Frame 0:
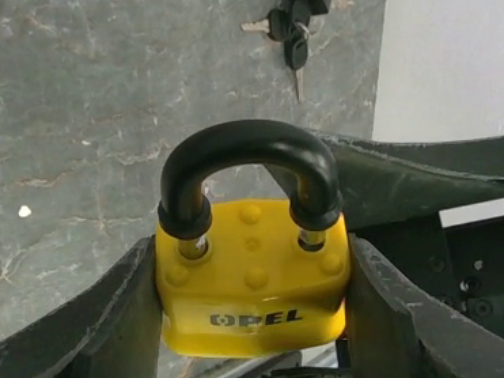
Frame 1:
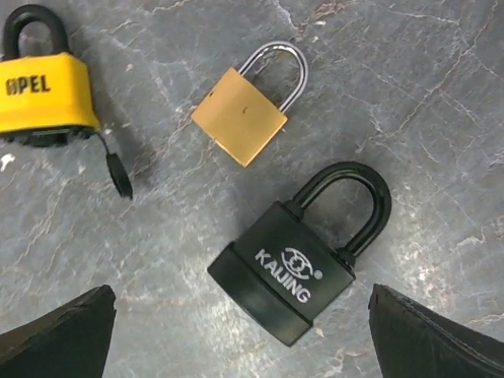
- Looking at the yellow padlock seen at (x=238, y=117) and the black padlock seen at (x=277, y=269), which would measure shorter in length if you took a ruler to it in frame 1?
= yellow padlock
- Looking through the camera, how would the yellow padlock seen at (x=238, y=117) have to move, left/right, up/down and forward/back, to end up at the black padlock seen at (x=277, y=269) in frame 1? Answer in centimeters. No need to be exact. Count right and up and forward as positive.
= (2, -7, 0)
